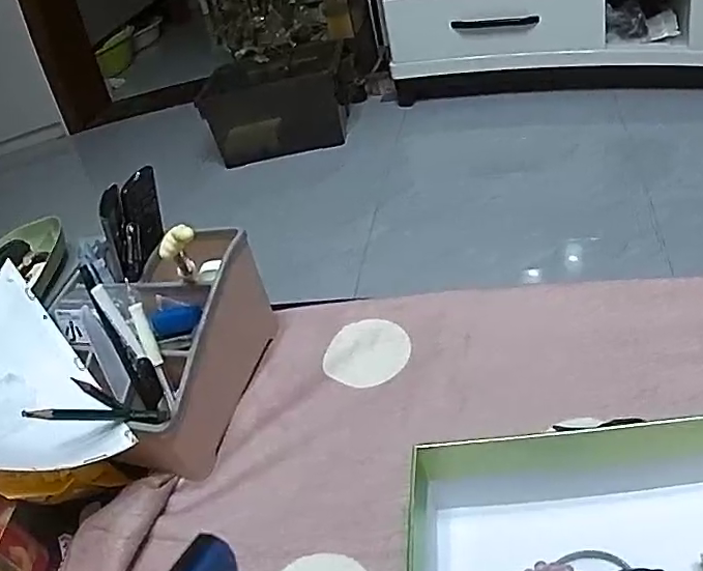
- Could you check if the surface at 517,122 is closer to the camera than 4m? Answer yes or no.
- Yes.
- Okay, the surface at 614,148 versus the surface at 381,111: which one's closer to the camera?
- The surface at 614,148.
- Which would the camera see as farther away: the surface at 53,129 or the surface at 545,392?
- The surface at 53,129.
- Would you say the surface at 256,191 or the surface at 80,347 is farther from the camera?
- The surface at 256,191.
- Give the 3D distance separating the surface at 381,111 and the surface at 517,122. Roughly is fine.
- ~0.4m.
